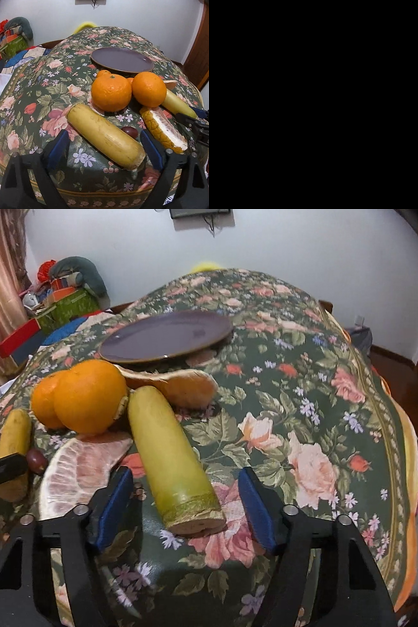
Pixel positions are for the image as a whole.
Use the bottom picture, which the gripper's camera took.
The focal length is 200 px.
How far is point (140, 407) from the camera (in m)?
0.139
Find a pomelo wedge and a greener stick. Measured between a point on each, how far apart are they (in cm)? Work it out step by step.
Pomelo wedge: at (84, 466), depth: about 12.5 cm
Greener stick: at (171, 457), depth: about 10.8 cm
Gap in the image plane: about 6.4 cm
Depth gap = 12.5 - 10.8 = 1.7 cm
Distance = sqrt(gap in the image plane^2 + depth gap^2) = sqrt(6.4^2 + 1.7^2) = 6.6 cm
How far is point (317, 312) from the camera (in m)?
0.352
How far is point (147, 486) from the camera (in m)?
0.126
